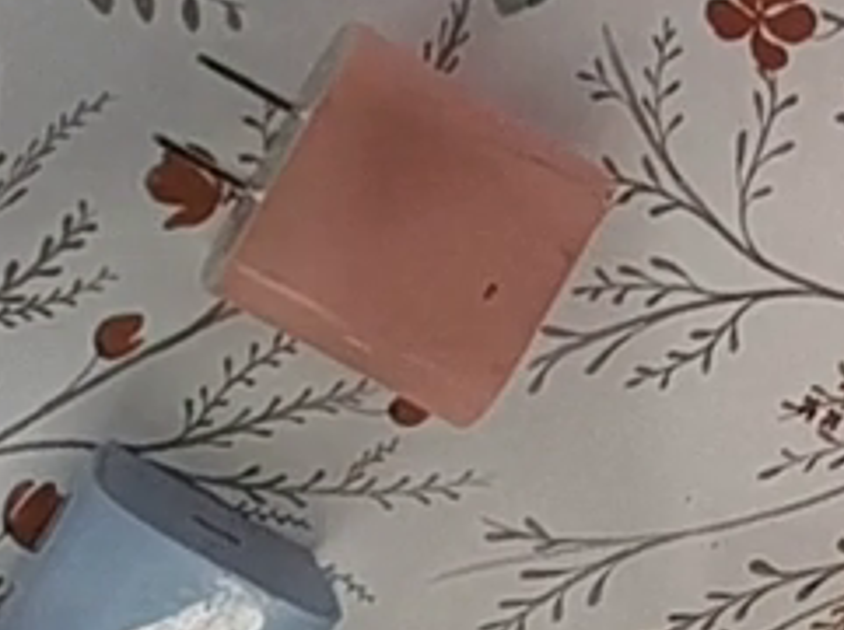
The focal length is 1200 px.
Suppose a pointer is wrongly resting on the pink plug near <411, 236> instead of the light blue plug near <162, 628>. To fix it, should it slide left or right in the picture? Left.
After mirroring the image top-to-bottom, which would appear higher, the pink plug near <411, 236> or the light blue plug near <162, 628>? The light blue plug.
If a push sent the light blue plug near <162, 628> sliding away from the pink plug near <411, 236>, which direction would it head from the camera's viewpoint, left or right? Left.
